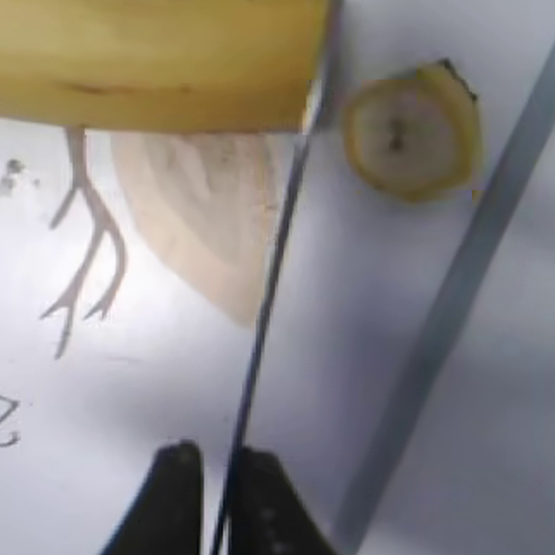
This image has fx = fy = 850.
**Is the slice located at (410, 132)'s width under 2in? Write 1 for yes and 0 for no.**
1

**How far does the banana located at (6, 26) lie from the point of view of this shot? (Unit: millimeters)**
The camera is 175mm from the banana located at (6, 26).

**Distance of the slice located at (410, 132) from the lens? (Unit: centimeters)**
Approximately 21.1cm.

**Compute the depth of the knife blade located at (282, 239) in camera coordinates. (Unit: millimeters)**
218mm from the camera.

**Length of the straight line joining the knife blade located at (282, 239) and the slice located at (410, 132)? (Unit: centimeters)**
roughly 4.1cm

